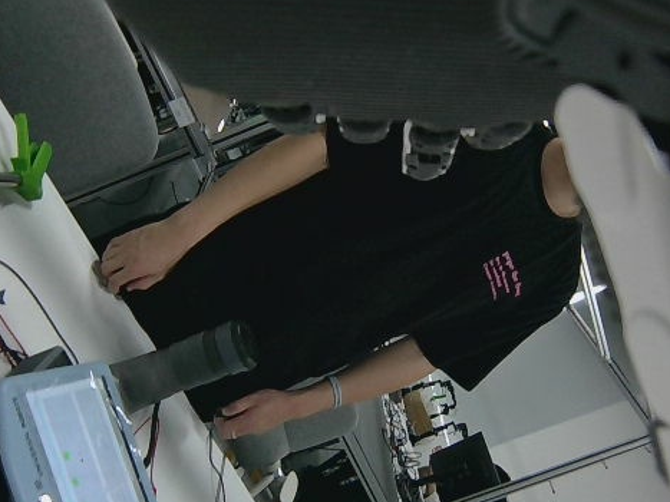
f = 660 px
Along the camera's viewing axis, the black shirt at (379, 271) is 48.1 inches out.
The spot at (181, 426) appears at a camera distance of 46.5 inches.
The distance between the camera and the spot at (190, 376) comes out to 37.2 inches.
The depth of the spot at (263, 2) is 3.3 inches.
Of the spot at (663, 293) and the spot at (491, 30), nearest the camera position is the spot at (491, 30).
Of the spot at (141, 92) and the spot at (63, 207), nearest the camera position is the spot at (63, 207).
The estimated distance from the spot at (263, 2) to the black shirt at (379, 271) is 45.0 inches.
